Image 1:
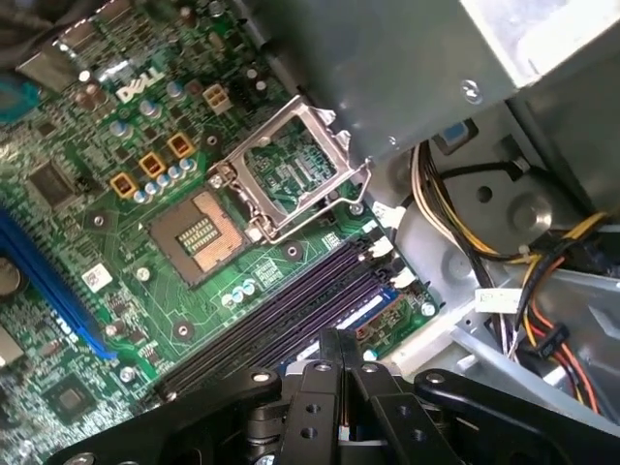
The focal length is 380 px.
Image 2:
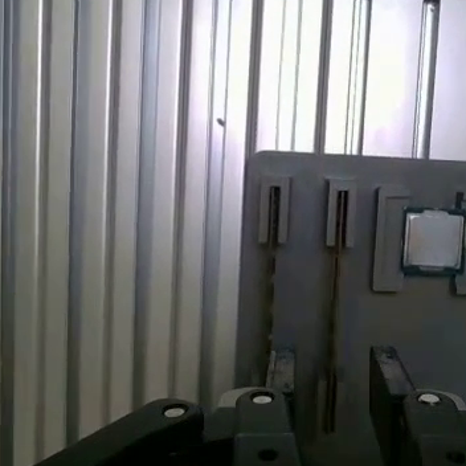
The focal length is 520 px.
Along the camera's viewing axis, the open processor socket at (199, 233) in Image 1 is 8 inches out.
